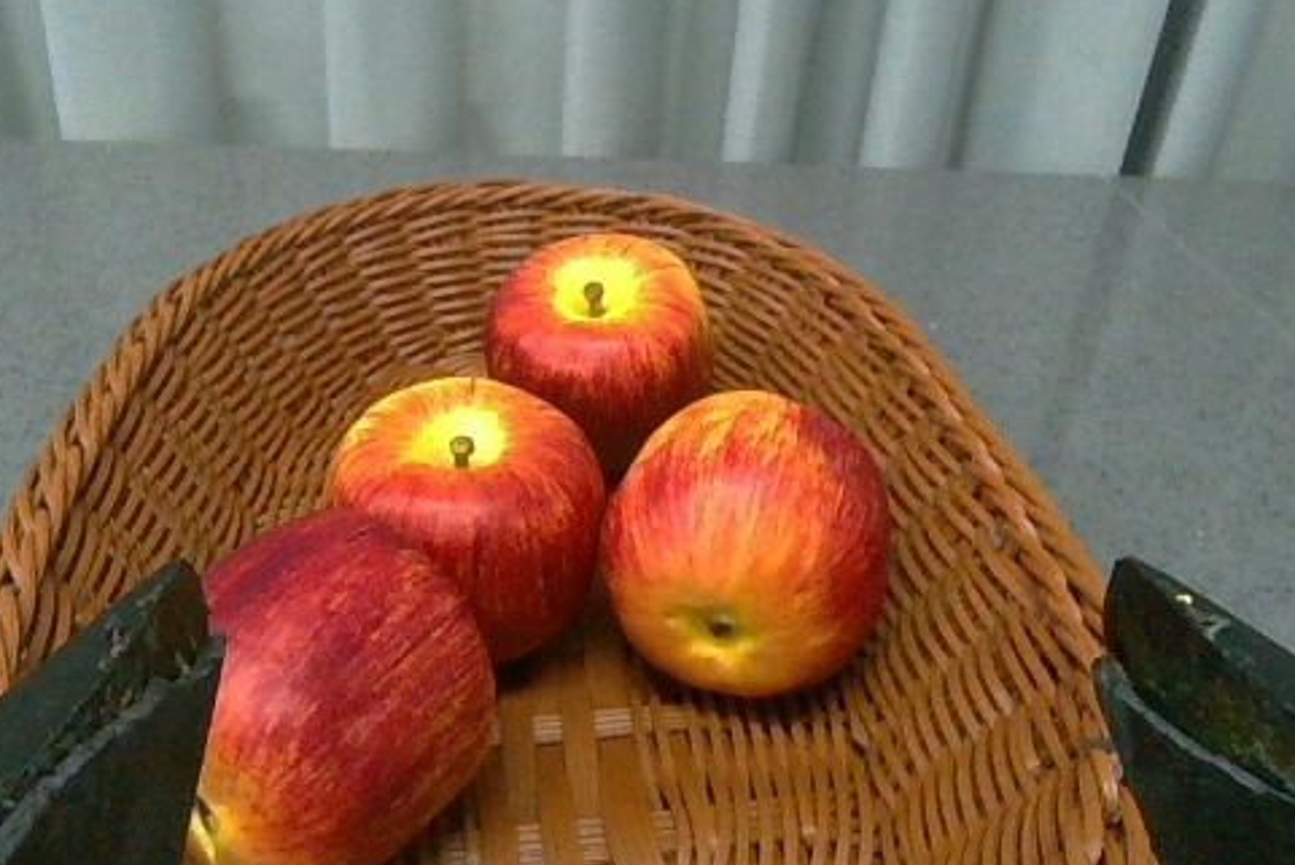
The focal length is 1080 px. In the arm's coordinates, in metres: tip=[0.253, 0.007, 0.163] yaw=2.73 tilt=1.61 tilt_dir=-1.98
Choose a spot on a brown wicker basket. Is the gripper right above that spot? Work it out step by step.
Brown wicker basket: at (862, 847)
Going straight down, the gripper lands: below the picture
Gap right in the picture: about 0.065 m
Gap up in the picture: about 0.074 m
Picture right, in the arm's axes = (cos(yaw), sin(yaw)) = (cos(2.73), sin(2.73)) = (-0.916, 0.400)
Picture up, in the arm's axes = (-sin(yaw), cos(yaw)) = (-0.400, -0.916)
Move = gap right * picture right + gap up * picture up = 0.065 * (-0.916, 0.400) + 0.074 * (-0.400, -0.916) = (-0.089, -0.042) m
Goal = tip + move = (0.253, 0.007) + (-0.089, -0.042) = (0.164, -0.035) m
Distance to move = sqrt((-0.089)^2 + (-0.042)^2) = 0.098 m
Lined up (within 0.02 m)? 0.098 >= 0.02, so no
